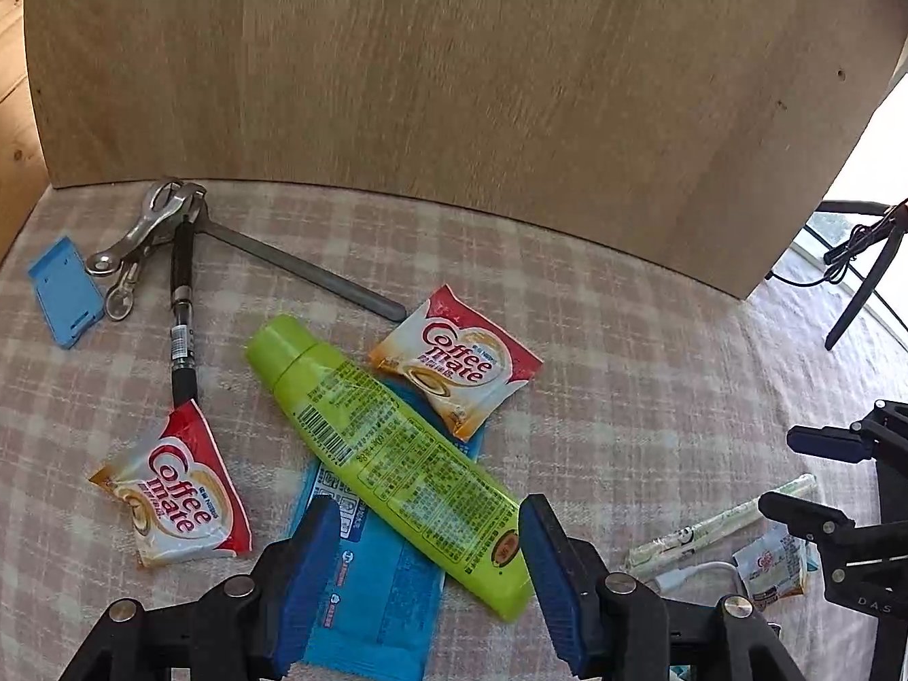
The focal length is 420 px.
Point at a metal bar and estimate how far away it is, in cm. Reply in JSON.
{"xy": [300, 273], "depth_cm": 18.8}
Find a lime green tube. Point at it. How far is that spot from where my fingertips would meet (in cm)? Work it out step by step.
Where the fingertips would meet: pixel (429, 502), depth ≈ 13.1 cm
Lime green tube: pixel (390, 463), depth ≈ 15.6 cm
Ahead = object depth - fingertip depth = 15.6 - 13.1 = 2.5 cm
Right of the fingertips ≈ -1.5 cm
Down from the fingertips ≈ -0.8 cm
Distance = √(ahead² + right² + down²) = √(2.5² + (-1.5)² + (-0.8)²) = 3.0 cm
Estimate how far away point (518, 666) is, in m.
0.147
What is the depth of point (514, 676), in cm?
14.5
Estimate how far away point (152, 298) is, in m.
0.173
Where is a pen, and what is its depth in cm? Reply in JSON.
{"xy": [183, 313], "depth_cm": 16.3}
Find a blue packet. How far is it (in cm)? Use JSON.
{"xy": [376, 585], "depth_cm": 14.6}
